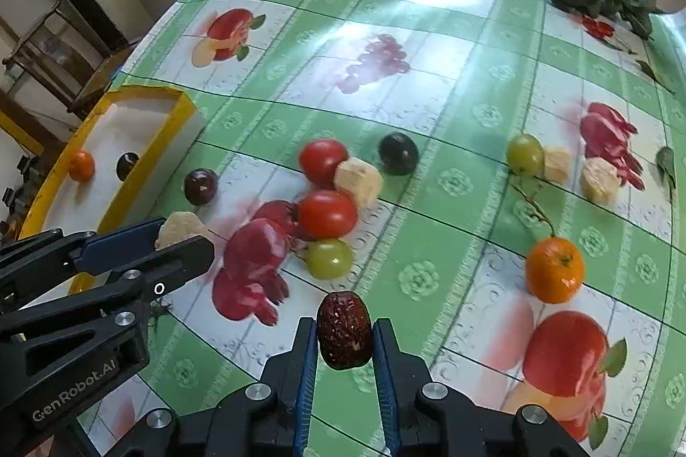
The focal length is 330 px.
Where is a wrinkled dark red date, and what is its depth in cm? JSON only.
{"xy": [343, 329], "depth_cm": 11.1}
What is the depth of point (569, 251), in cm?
14.0
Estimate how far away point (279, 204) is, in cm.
22.7
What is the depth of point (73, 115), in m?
1.457
